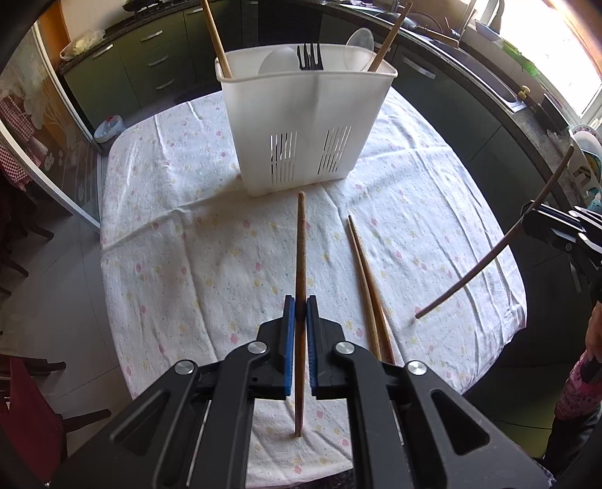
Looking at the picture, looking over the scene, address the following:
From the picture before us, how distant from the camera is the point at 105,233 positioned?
231 millimetres

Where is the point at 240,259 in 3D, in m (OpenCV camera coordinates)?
(-0.061, 0.013, 0.237)

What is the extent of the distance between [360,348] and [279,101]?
0.16 metres

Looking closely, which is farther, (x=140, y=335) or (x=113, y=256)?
(x=113, y=256)

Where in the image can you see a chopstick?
(300, 263)

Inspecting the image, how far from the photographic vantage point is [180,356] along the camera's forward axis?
7.71 inches

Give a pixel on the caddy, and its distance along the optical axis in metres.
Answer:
(306, 124), 0.176 metres

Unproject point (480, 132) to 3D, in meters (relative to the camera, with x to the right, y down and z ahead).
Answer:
(0.507, -0.319, 0.437)

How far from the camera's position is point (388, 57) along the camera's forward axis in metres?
0.53

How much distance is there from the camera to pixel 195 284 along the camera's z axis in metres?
0.22

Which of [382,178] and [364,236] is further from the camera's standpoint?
[382,178]

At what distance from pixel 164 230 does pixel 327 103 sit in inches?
8.67

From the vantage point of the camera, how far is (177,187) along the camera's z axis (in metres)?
0.26

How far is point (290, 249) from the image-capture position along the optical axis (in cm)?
24.5

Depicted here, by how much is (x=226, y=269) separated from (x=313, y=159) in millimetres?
144

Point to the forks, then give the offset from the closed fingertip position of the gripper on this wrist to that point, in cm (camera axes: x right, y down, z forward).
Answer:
(310,56), offset (1.1, -20.8, 2.9)

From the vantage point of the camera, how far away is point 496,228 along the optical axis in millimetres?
285

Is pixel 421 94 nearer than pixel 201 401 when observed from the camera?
No

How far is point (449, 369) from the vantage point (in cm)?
20.7

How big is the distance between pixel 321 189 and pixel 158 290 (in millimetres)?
224
